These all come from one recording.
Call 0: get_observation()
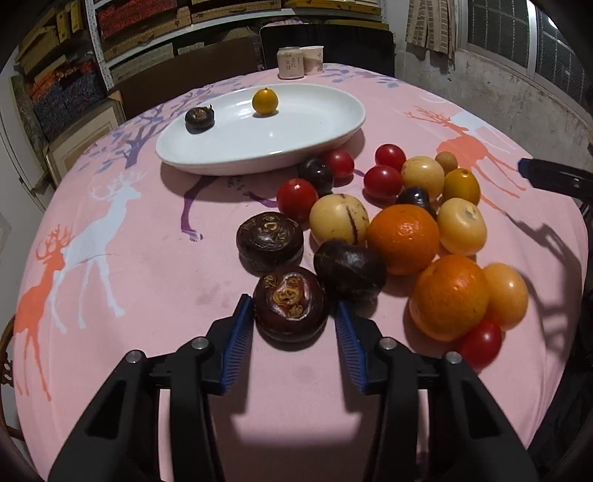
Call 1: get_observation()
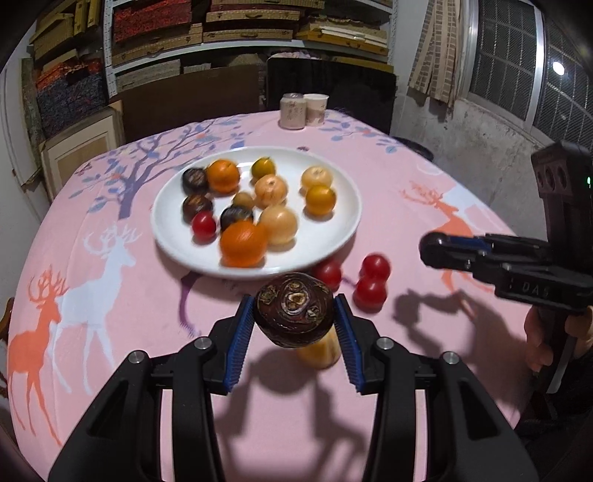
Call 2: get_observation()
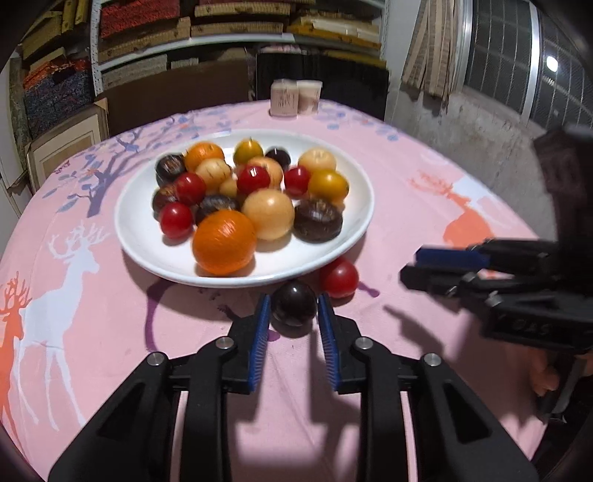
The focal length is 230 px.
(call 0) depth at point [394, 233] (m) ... 0.11
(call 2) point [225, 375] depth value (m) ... 0.07
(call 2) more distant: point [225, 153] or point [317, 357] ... point [225, 153]
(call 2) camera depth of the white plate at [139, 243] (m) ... 0.16
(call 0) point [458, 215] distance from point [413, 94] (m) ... 0.41
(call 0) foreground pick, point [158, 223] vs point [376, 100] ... point [158, 223]
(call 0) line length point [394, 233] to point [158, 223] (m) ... 0.19
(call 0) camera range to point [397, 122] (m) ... 0.27
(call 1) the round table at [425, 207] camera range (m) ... 0.33
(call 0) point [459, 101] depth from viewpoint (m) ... 0.98
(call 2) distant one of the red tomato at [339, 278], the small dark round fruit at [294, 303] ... red tomato
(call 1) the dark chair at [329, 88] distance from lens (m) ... 1.20
